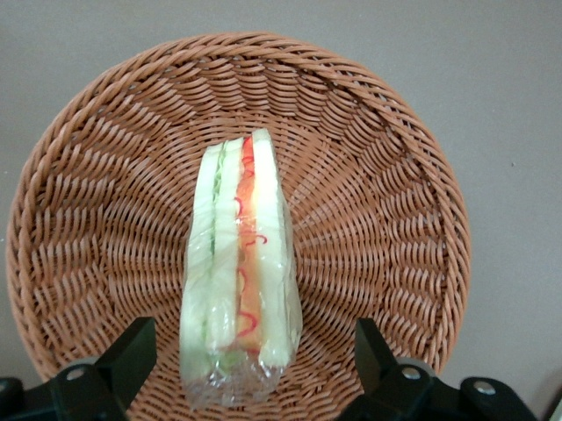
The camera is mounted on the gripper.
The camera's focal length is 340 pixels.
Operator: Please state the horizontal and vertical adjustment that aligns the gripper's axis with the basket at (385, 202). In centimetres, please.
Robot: right by 8.9, up by 4.6
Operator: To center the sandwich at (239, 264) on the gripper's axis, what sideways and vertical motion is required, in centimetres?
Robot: left by 0.9, up by 2.9
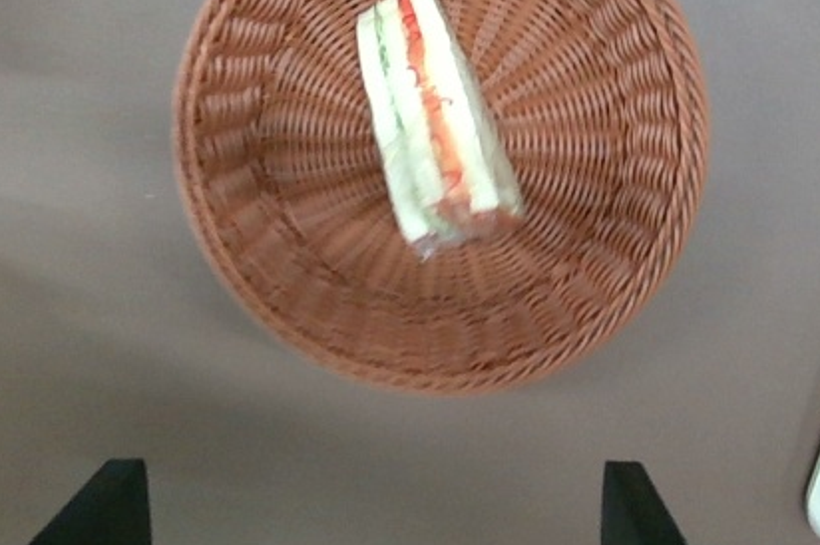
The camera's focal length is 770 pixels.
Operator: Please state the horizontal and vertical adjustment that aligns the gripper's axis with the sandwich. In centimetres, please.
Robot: right by 0.9, up by 6.5
